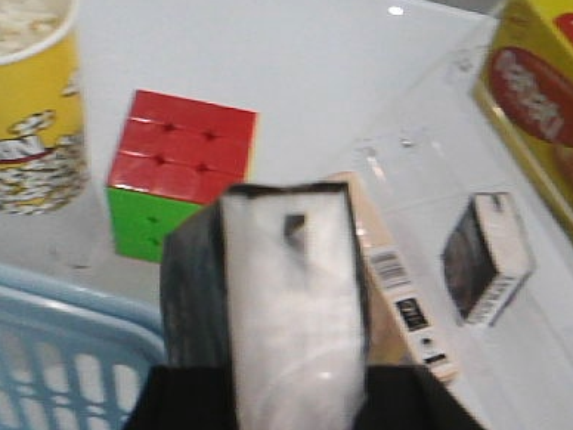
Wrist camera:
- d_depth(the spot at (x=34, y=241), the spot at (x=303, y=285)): 0.436 meters
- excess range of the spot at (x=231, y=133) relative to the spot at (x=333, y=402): 0.404 meters
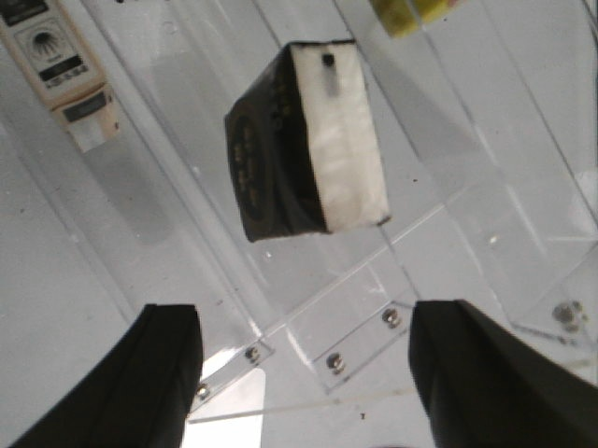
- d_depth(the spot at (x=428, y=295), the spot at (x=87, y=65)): 0.144 meters
